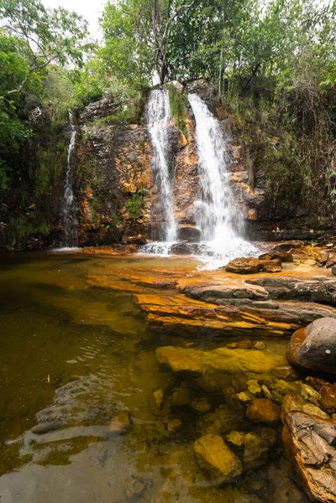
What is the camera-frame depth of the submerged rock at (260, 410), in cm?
180.2
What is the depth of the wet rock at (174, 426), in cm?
168.6
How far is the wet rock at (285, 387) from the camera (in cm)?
206.8
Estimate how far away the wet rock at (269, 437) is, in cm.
162.1
